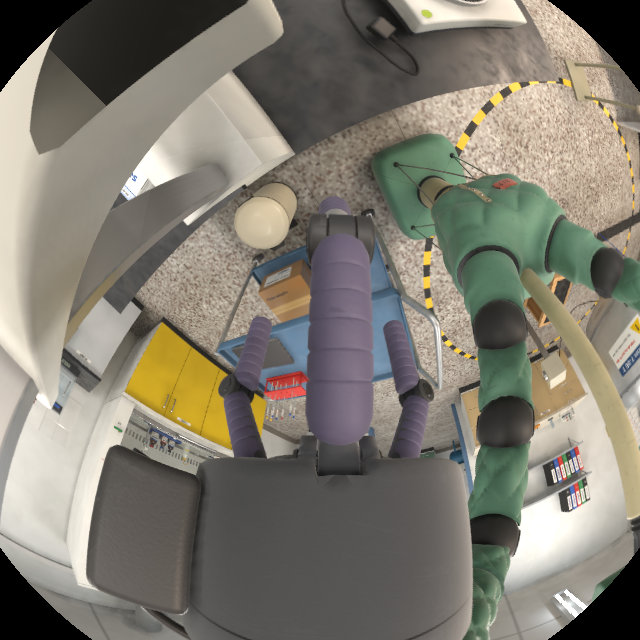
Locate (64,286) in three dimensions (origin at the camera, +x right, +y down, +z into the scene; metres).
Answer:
(-0.043, -0.006, 0.023)

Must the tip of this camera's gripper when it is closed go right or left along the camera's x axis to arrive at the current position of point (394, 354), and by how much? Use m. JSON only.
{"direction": "right", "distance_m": 0.037}

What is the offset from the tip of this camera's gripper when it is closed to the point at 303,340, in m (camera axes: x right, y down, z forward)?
(-0.064, 0.084, 0.710)

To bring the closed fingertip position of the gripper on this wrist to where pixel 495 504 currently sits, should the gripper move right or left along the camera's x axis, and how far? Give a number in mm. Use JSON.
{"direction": "right", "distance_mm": 230}

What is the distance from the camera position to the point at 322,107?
29.3cm

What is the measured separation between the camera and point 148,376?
57.93 inches

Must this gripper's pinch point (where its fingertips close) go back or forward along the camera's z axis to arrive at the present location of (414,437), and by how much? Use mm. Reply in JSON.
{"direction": "back", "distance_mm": 42}

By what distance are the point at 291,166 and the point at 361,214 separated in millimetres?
464

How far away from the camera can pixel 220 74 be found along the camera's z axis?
0.47 inches

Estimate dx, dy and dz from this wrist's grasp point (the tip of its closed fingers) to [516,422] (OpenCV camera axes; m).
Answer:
(0.278, 0.159, 0.105)

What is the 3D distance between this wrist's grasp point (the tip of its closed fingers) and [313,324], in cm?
8.4

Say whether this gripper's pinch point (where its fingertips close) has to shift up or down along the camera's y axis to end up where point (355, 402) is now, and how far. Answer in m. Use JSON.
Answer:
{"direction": "down", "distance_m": 0.026}

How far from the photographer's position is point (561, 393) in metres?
1.629

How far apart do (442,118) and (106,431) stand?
2.788 m

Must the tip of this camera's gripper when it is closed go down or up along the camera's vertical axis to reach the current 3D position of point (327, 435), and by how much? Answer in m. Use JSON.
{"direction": "down", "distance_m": 0.032}

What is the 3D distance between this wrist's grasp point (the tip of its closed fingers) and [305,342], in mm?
725

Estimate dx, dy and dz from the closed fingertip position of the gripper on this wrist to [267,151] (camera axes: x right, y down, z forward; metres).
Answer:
(-0.067, -0.187, 0.094)

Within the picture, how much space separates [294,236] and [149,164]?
1.227 m

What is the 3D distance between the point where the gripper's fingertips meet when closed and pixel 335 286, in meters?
0.084

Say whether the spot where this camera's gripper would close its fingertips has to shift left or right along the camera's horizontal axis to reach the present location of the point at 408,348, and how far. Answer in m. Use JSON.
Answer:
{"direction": "right", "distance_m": 0.046}
